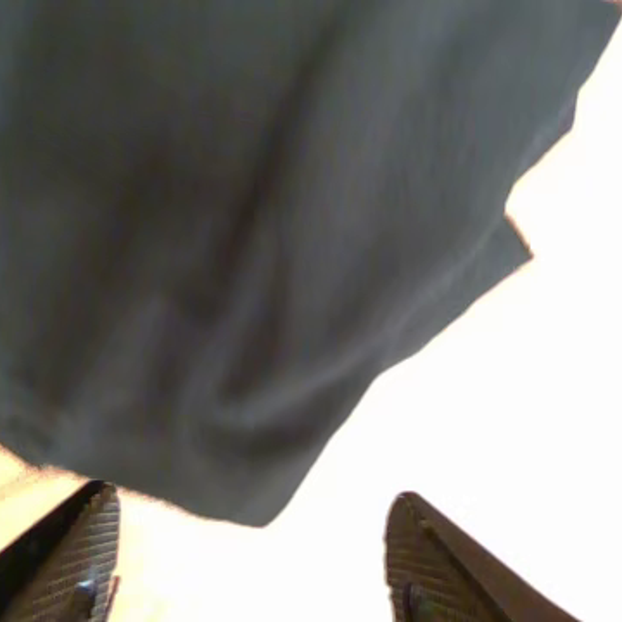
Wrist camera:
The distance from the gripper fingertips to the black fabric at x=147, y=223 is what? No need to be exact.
Approx. 9cm.

